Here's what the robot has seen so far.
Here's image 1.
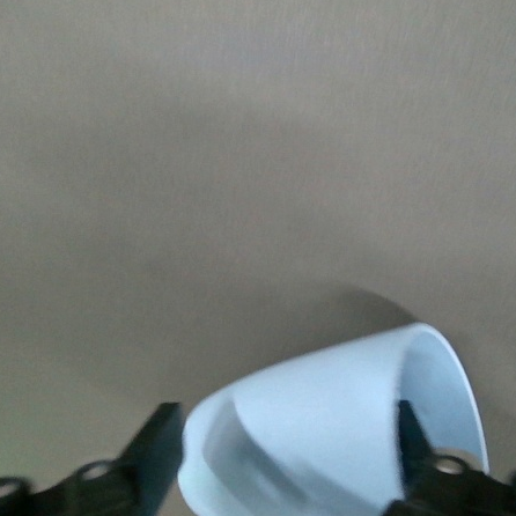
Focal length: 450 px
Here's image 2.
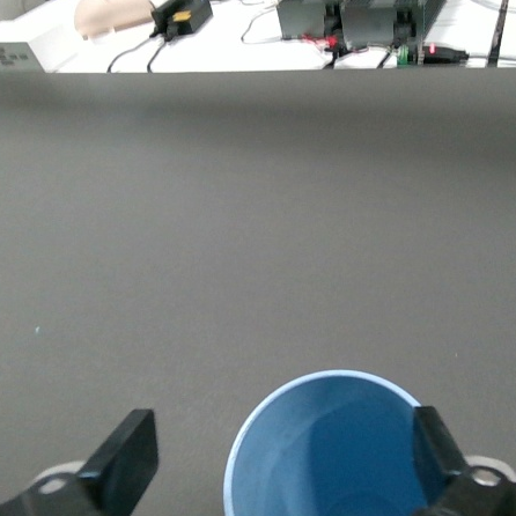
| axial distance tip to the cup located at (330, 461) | 4.6 centimeters |
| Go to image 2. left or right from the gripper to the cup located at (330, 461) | Right |
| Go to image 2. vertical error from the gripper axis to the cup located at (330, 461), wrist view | Down by 3.4 centimeters |
